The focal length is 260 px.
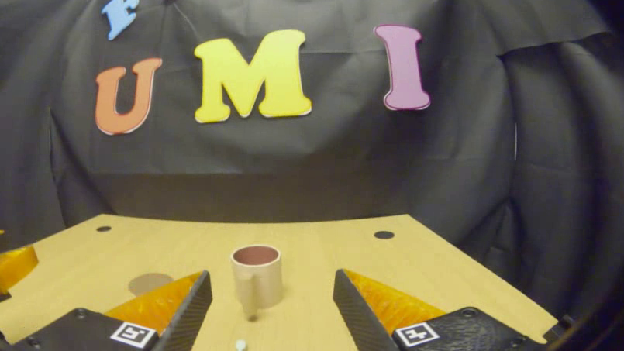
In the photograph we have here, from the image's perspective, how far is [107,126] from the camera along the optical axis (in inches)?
24.99

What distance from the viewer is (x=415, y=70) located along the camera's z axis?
0.651 meters

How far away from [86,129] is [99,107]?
0.369 ft

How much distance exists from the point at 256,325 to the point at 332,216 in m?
0.515

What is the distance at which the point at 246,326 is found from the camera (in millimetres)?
293

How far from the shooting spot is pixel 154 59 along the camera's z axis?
2.083 ft

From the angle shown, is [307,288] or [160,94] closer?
[307,288]

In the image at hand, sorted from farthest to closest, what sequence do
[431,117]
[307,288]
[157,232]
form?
1. [431,117]
2. [157,232]
3. [307,288]

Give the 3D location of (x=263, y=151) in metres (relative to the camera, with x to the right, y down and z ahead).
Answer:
(-0.137, -0.079, 0.700)

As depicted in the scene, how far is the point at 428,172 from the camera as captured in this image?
29.16 inches

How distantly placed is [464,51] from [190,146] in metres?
1.003

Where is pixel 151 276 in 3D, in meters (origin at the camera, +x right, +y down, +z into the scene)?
(-0.318, 0.243, 0.390)

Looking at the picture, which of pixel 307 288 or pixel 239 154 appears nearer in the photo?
pixel 307 288

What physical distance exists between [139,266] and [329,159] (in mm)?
595

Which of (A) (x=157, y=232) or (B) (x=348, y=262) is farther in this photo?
(A) (x=157, y=232)

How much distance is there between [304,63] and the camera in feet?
2.211

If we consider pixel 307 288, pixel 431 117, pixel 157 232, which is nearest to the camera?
pixel 307 288

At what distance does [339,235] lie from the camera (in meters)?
0.653

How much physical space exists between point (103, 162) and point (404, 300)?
0.955 meters

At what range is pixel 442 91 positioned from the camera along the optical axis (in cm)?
67.3

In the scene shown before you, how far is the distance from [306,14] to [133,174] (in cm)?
84.5

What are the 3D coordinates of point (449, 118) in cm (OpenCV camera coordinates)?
(45.0, -20.1, 69.3)

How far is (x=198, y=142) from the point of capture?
2.254ft
